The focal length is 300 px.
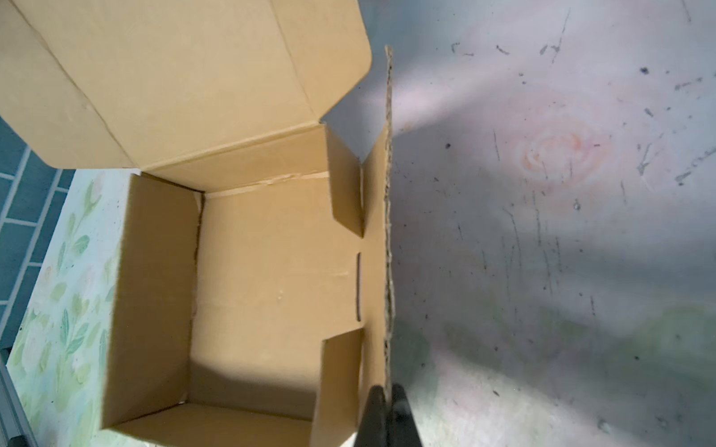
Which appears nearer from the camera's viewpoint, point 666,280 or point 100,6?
point 666,280

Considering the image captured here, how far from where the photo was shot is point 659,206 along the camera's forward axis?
119 millimetres

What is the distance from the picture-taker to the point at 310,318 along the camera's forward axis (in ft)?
0.639

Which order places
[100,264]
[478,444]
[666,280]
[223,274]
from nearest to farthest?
1. [666,280]
2. [478,444]
3. [223,274]
4. [100,264]

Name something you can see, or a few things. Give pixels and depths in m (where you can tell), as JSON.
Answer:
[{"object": "slit", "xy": [358, 288], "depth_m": 0.182}, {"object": "upright side panel", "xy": [387, 226]}]

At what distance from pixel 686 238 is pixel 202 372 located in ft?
0.961

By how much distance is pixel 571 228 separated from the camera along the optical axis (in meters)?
0.135

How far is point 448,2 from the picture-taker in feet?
0.656

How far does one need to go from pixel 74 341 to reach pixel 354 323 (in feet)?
1.376

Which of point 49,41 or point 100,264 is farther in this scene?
point 100,264

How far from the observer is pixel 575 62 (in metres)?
0.149

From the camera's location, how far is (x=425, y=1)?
8.31 inches

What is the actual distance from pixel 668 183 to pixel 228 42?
0.202 meters

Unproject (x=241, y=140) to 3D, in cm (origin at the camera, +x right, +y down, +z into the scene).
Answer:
(-6.5, -4.4, 17.8)

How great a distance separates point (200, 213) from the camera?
0.259m

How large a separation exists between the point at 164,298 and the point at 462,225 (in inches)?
8.45

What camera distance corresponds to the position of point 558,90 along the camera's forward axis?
0.495 ft

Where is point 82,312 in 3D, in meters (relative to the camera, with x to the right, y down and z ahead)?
(-0.342, 0.104, 0.405)
